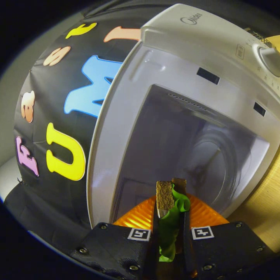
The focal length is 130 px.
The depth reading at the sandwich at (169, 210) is 0.090 m.
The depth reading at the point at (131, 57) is 0.084 m.
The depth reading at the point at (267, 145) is 0.102 m.
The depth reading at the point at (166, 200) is 0.101 m.
